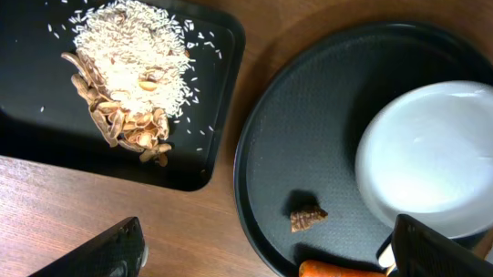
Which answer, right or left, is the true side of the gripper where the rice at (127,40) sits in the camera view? left
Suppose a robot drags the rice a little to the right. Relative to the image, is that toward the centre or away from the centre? toward the centre
